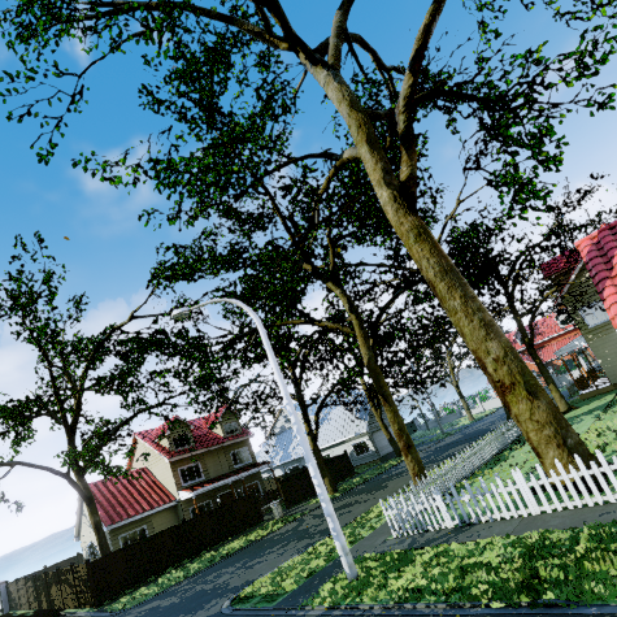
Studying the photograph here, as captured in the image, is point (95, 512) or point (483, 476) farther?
point (95, 512)

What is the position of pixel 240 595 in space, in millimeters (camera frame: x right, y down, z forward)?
(-2158, 9142, 12410)

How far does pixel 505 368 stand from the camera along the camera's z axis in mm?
11788

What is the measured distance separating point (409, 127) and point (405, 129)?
0.16 meters

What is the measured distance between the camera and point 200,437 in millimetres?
33859

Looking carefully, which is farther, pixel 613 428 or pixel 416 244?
pixel 613 428

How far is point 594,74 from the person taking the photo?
53.9ft

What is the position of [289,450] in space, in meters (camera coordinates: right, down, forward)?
(-2.37, 16.67, 47.23)

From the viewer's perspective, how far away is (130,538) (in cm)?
2651

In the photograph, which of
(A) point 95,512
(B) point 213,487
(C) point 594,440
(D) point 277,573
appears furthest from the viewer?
(B) point 213,487

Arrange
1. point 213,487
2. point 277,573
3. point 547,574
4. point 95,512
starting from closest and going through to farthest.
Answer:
1. point 547,574
2. point 277,573
3. point 95,512
4. point 213,487

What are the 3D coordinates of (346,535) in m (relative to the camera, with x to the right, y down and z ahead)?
(1.38, 8.56, 15.05)

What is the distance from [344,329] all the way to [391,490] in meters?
8.99

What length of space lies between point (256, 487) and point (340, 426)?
39.3ft

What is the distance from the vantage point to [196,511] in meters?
27.9

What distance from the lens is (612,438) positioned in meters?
14.9

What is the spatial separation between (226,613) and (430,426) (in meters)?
54.2

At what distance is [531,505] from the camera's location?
10.1 metres

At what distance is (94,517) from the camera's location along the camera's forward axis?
23183mm

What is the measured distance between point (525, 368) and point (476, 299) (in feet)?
7.66

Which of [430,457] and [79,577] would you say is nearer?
[79,577]

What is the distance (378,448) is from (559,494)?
3051 cm

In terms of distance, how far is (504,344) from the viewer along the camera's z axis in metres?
12.0
